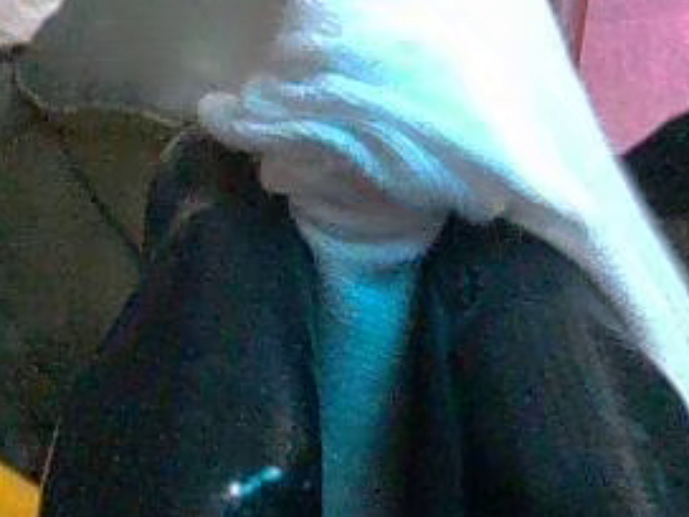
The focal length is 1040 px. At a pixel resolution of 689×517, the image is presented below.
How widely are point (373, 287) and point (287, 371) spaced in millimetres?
14

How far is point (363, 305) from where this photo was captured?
3.00 inches

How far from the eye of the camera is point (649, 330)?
0.079 m

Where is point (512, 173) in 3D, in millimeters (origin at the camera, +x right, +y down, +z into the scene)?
(12, -6, 74)

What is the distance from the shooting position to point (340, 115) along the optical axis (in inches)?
2.83

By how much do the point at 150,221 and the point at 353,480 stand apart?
25 mm

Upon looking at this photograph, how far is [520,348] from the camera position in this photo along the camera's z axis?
0.222ft

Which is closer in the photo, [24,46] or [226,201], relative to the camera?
[226,201]

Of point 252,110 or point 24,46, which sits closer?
point 252,110

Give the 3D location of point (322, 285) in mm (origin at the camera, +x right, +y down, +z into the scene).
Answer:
(-2, 2, 76)

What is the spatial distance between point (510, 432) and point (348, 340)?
0.053 ft

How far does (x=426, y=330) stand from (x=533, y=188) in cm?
1.3

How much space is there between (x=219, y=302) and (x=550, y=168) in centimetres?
2.7

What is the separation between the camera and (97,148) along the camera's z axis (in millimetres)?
950

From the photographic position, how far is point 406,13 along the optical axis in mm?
72

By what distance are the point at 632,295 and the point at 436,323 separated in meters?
0.016

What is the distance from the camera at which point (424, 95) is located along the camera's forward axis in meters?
0.072

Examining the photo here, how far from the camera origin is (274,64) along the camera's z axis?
2.96 inches

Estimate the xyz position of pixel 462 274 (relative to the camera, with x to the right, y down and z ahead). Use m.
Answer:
(0.008, 0.001, 0.073)

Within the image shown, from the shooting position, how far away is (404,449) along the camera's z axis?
0.080 metres
